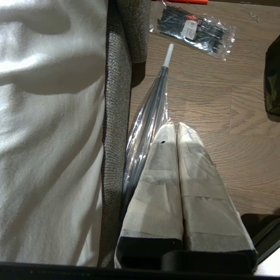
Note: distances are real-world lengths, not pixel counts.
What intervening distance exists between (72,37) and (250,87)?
23.01 inches

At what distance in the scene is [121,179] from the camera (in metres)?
0.480

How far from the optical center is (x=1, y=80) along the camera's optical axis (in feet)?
0.427

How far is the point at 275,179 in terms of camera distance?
0.637 metres

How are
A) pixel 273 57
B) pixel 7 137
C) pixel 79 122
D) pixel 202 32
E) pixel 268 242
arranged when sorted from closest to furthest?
1. pixel 7 137
2. pixel 79 122
3. pixel 268 242
4. pixel 273 57
5. pixel 202 32

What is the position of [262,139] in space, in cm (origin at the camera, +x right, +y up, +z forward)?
(32.4, 0.1, 64.9)

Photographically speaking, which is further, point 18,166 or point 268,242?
point 268,242

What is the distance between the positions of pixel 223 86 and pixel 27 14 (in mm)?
607

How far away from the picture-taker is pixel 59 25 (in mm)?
183

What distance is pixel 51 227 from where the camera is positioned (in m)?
0.192

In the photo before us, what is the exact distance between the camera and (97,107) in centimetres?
28.3

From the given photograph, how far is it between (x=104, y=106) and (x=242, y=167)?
45.2cm

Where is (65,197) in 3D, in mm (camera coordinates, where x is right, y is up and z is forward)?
(-65, -50, 222)

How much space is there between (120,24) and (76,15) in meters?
0.177

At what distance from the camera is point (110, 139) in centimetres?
36.3

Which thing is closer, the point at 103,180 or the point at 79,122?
the point at 79,122

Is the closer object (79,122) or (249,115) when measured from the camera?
(79,122)

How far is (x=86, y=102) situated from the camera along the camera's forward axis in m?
0.243

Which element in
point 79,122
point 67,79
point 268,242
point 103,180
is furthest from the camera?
point 268,242

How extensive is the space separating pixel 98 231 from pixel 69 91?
0.170 metres

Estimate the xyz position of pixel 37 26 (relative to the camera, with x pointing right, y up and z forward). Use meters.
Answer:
(-0.062, 0.068, 0.154)

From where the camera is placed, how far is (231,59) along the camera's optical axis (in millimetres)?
677

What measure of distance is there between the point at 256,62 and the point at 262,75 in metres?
0.040
